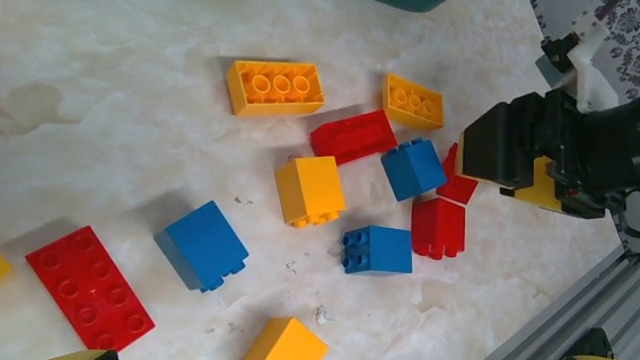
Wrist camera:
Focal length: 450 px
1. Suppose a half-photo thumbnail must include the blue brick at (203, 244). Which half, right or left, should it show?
left
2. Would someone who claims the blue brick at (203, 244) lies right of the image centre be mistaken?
yes
